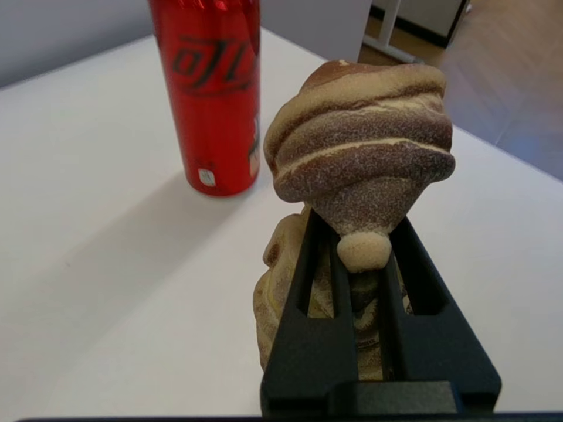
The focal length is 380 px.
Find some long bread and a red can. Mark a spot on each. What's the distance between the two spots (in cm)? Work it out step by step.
Long bread: at (359, 152), depth: about 8.9 cm
Red can: at (214, 99), depth: about 21.5 cm
Offset across the image: about 8.9 cm
Depth offset = 21.5 - 8.9 = 12.6 cm
Distance = sqrt(offset across the image^2 + depth offset^2) = sqrt(8.9^2 + 12.6^2) = 15.4 cm
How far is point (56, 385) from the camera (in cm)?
18.9
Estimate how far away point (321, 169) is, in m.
0.091
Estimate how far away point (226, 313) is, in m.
0.227
